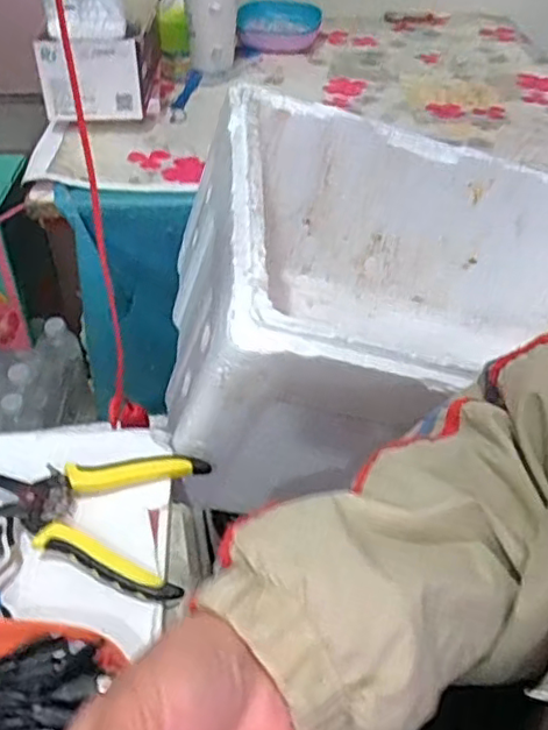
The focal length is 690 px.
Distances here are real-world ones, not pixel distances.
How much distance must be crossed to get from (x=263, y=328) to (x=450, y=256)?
41.6 cm

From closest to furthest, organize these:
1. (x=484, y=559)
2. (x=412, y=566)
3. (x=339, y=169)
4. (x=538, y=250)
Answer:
(x=412, y=566) < (x=484, y=559) < (x=339, y=169) < (x=538, y=250)

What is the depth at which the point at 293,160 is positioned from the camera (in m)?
0.700

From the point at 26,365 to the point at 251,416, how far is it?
2.033 feet

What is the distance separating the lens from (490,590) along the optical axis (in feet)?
0.986

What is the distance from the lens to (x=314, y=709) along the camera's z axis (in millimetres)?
250

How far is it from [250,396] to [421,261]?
39.6 centimetres

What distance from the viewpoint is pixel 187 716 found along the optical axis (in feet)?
0.746

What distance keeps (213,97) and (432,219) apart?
0.369 metres

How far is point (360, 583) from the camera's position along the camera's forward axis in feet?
0.862

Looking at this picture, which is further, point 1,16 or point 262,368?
point 1,16

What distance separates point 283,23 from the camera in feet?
3.434

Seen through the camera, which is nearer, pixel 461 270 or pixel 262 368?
pixel 262 368

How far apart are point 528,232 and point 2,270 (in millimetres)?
654

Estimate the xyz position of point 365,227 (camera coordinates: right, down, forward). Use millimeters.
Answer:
(100, -149, 765)

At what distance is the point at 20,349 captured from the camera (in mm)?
1003

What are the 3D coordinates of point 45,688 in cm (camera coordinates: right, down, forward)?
(-11.9, 16.9, 35.0)

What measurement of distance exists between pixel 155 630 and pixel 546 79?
3.009ft

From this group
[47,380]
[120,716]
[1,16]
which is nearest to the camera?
[120,716]

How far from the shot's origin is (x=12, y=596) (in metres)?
0.429

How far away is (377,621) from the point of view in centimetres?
25.8

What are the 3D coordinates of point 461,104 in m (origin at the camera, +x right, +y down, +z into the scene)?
(0.245, -0.341, 0.931)
